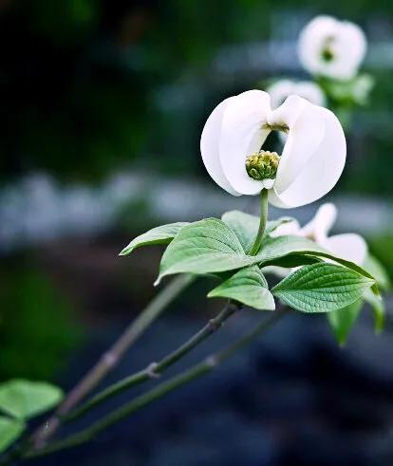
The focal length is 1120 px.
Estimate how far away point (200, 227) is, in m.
0.38
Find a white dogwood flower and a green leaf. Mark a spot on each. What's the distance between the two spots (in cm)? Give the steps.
White dogwood flower: at (267, 168), depth ≈ 39.7 cm
Green leaf: at (306, 250), depth ≈ 39.2 cm
Offset in the image plane ≈ 3.2 cm
Depth offset = 39.7 - 39.2 = 0.5 cm
Total distance = √(offset in the image plane² + depth offset²) = √(3.2² + 0.5²) = 3.2 cm
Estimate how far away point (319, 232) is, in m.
0.51
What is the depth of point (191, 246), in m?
0.38
